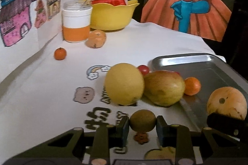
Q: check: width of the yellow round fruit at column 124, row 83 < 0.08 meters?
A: Yes
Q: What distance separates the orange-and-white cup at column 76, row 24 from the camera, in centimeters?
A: It's 32.8 centimeters away.
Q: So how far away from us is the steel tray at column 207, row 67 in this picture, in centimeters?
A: I'd estimate 34.2 centimeters.
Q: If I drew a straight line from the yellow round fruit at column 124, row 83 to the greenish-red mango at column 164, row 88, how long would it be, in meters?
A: About 0.052 meters.
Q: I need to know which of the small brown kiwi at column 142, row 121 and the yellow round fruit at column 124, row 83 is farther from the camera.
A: I think the yellow round fruit.
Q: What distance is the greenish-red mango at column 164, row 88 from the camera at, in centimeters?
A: About 19.4 centimeters.
